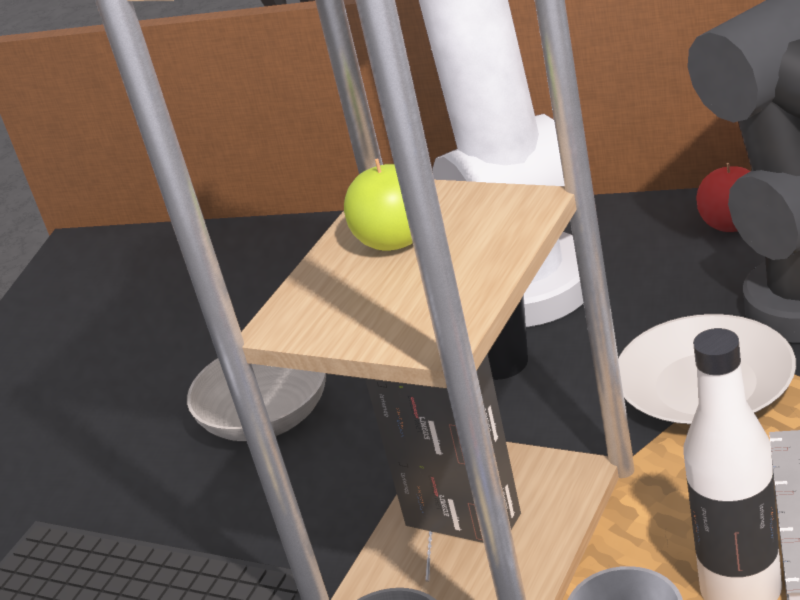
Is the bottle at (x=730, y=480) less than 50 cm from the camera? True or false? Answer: false
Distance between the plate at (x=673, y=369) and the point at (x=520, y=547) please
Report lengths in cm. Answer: 26.0 cm
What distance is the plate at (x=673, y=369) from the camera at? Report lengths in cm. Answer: 128.0 cm
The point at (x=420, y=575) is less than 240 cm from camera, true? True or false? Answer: true
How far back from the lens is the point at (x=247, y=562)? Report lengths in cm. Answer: 117.0 cm
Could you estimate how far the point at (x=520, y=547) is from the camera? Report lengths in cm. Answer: 111.9 cm
